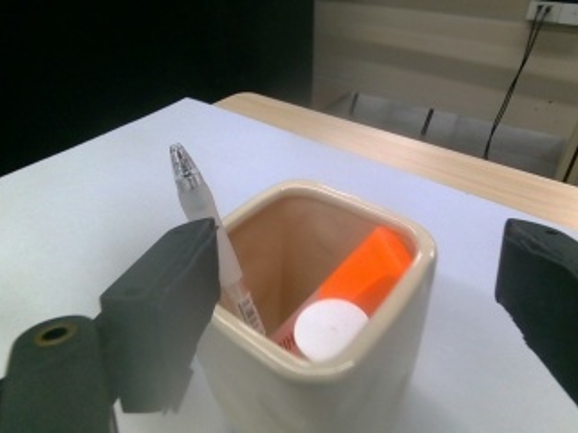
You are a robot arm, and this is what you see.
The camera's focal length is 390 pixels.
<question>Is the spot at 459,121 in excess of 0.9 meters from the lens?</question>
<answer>yes</answer>
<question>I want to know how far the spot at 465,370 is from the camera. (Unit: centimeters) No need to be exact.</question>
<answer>21 centimeters</answer>
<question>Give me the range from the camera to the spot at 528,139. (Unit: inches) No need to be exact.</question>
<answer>65 inches</answer>
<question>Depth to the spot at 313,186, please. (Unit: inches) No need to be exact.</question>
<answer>7 inches</answer>
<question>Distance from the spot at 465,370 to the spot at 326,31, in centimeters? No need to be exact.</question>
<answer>158 centimeters</answer>
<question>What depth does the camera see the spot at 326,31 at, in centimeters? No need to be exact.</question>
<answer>156 centimeters</answer>
